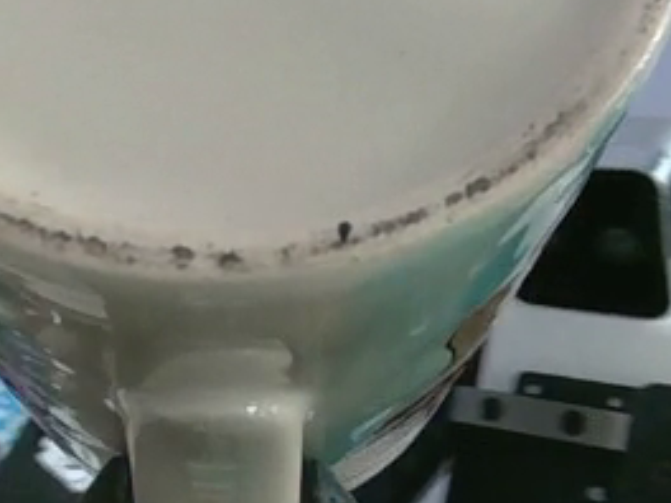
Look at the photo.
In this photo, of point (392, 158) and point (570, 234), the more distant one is point (570, 234).
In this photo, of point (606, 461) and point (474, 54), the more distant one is point (606, 461).
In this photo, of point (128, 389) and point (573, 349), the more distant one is point (573, 349).
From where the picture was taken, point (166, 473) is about 10.5cm away.
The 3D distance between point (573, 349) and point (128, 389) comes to 19.1cm.
